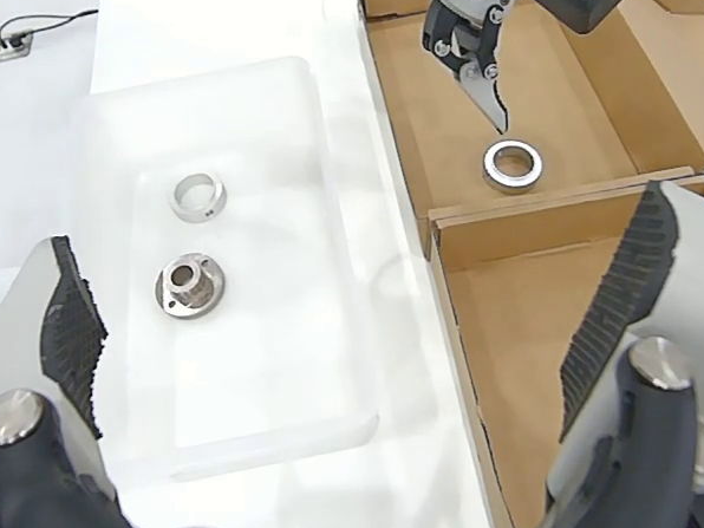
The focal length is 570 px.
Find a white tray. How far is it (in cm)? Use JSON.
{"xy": [273, 377], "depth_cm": 42.8}
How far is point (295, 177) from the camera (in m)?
0.52
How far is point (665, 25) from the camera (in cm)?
60.4
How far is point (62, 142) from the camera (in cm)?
145.1
